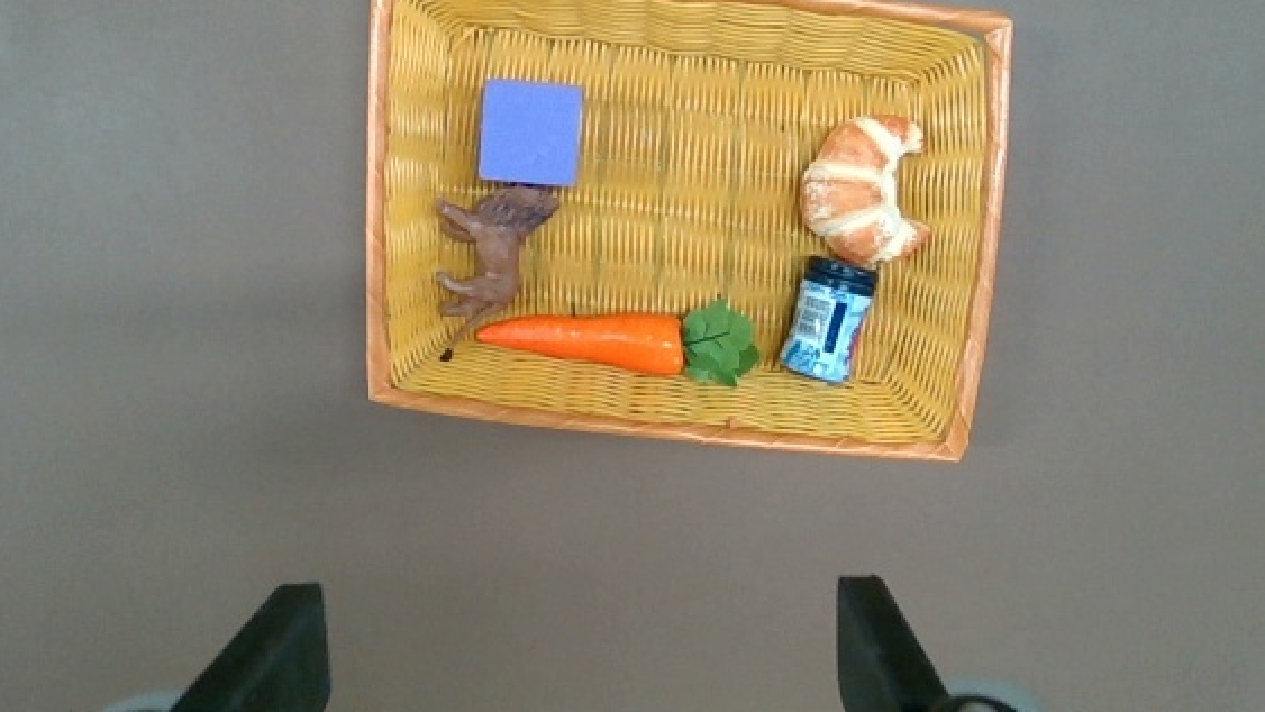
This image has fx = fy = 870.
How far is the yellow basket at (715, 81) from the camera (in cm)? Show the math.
Physical span: about 39.3 cm
Opposite edges: (370, 180), (997, 239)
Span in the image = sqrt((997 - 370)^2 + (239 - 180)^2) = 630 px
Distance = focal length * physical span / span in the image = 870 * 39.3 / 630 = 54.3 cm
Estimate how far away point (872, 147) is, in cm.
55.9
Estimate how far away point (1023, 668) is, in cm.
64.6
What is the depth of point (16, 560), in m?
0.638
